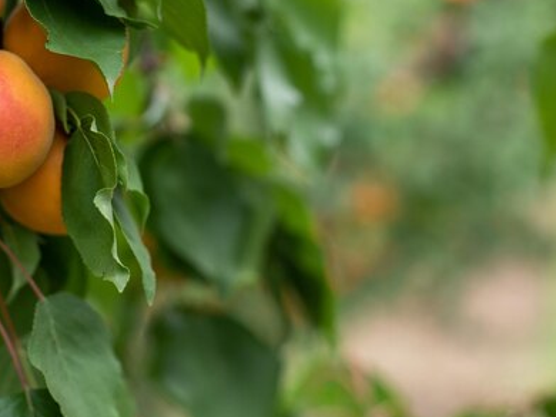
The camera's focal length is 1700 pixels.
(1) From the camera, how far is the green leaf at (91, 204)? In cm, please.
Solution: 56 centimetres
(2) Please tell me the depth of the spot at pixel (42, 131) as seen from the camera. In cm, please.
Solution: 56 centimetres
(3) Checking: how far is the spot at pixel (99, 229) from my camera right now? In cm, please.
Solution: 55 centimetres
(4) Check whether the distance from the camera to the spot at pixel (184, 23) is below 30 centimetres. Yes or no?
Solution: No
